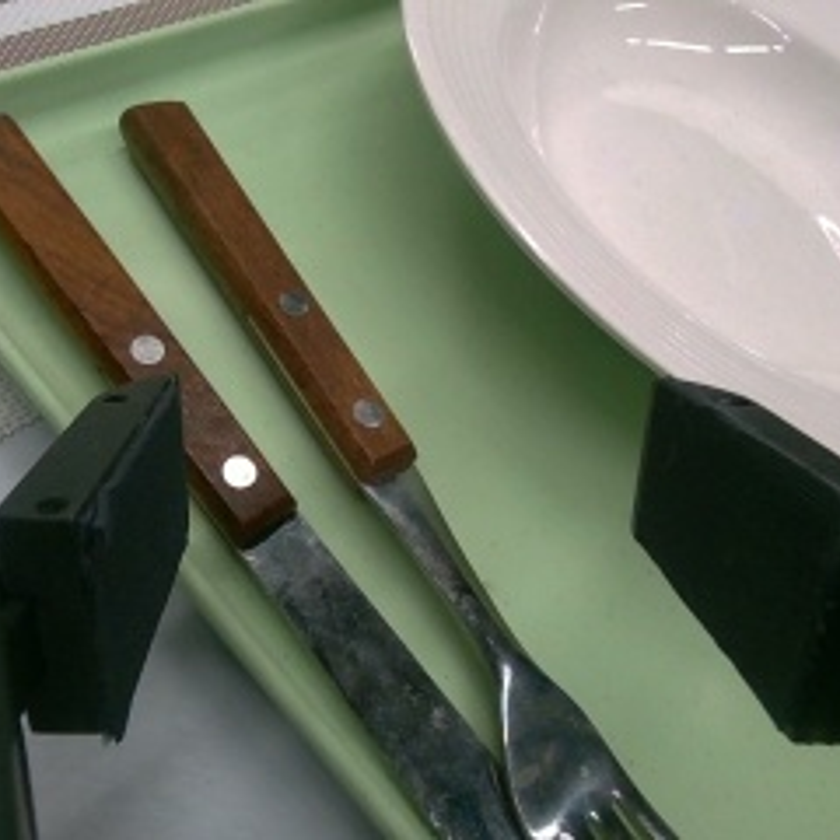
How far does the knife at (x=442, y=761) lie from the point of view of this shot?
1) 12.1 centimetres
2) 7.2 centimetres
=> 1
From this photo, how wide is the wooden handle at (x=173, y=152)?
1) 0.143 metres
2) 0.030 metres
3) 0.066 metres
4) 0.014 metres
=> 4
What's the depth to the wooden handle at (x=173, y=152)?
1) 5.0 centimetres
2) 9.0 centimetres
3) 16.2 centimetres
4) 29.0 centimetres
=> 3
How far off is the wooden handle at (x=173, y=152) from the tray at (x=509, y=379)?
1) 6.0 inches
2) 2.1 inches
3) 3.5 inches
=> 3
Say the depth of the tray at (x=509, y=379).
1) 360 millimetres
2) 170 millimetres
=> 2
